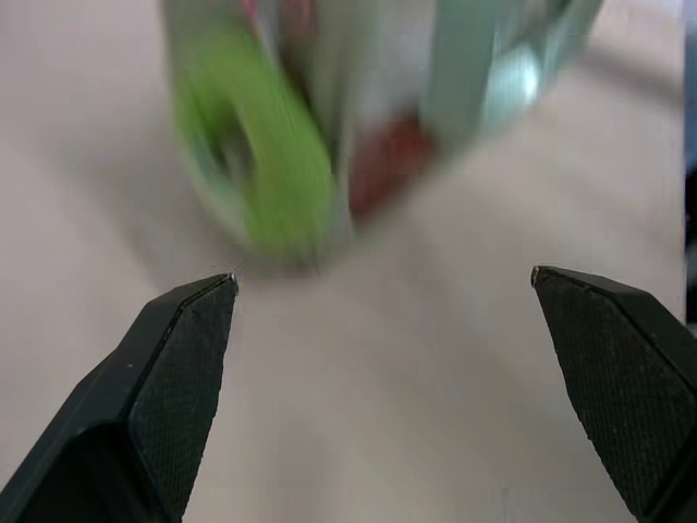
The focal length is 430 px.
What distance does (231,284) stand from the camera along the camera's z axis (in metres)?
0.101

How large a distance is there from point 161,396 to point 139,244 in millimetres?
156

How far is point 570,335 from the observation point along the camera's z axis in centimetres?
8.6

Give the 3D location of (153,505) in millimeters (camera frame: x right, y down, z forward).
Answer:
(-29, 36, 62)

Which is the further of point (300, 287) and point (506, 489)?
point (300, 287)

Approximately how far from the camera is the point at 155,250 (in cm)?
20.0

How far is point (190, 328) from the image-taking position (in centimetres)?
7.4

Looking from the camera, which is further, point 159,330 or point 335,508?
point 335,508

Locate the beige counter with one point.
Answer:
(436, 437)

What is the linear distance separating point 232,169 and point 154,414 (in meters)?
0.117

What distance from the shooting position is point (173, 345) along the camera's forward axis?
0.223 feet

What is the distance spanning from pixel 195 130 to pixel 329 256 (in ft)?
0.293

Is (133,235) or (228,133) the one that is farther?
(133,235)

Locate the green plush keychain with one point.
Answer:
(263, 163)

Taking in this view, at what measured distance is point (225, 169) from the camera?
0.164 meters

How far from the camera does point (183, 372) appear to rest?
7.1cm

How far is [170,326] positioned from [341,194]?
0.115 m

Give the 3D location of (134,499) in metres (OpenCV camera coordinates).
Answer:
(-0.031, 0.034, 0.060)

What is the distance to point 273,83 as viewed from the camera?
13.8 centimetres

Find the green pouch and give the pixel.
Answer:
(479, 65)
